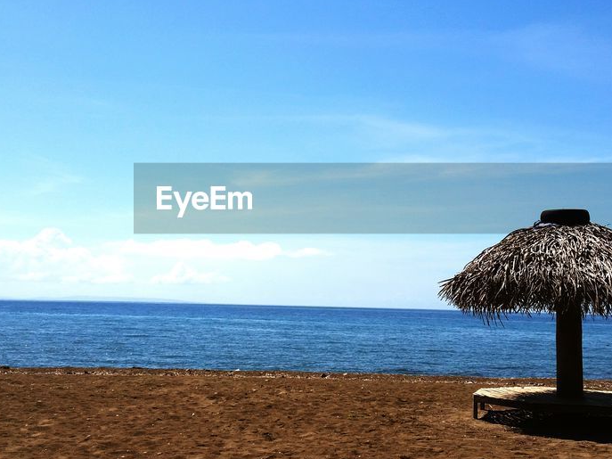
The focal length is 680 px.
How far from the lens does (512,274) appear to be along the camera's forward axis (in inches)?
516

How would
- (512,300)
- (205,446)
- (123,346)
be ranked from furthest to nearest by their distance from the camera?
(123,346), (512,300), (205,446)

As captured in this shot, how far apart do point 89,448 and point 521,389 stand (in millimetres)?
8476

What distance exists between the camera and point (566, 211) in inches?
563

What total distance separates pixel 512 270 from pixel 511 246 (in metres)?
0.81

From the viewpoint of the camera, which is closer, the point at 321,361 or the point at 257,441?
the point at 257,441

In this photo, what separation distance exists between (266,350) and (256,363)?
40.5 ft

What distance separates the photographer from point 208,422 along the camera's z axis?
43.4 ft

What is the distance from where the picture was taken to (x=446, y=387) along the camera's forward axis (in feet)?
64.8

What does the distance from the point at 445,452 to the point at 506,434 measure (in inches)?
83.4

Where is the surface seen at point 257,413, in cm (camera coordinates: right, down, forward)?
(-99, 380, 1416)

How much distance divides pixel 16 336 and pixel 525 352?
51737 millimetres

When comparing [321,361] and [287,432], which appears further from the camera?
[321,361]

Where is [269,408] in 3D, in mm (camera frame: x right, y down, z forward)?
(-788, 3875, 14875)

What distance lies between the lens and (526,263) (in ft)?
43.3

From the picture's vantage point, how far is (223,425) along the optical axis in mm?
12893

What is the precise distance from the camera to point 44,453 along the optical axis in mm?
10340

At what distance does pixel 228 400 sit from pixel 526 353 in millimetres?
45424

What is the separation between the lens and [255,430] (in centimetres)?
1239

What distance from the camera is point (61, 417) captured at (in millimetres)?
13395

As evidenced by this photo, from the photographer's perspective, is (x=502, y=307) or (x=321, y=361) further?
(x=321, y=361)

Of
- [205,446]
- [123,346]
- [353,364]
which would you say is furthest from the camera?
[123,346]

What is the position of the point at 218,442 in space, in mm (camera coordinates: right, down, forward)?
(-1439, 3511, 11361)
